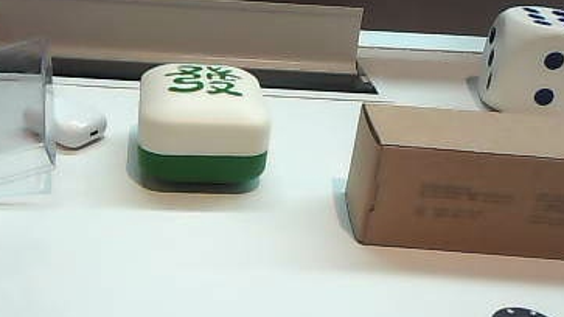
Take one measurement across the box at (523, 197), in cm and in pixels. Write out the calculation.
Real span ≈ 8.9 cm
Edge pixels: (519, 255), (530, 114)
Apparent span = √((530 − 519)² + (255 − 114)²) = 141 px
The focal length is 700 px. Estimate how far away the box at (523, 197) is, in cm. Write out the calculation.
Depth = focal length × real span ÷ apparent span = 700 × 8.9 ÷ 141 = 44.2 cm
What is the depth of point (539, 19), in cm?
60.2
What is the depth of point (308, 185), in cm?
48.6
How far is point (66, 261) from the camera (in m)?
0.389
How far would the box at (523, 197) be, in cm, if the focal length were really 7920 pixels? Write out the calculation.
Depth = focal length × real span ÷ apparent span = 7920 × 8.9 ÷ 141 = 499.9 cm
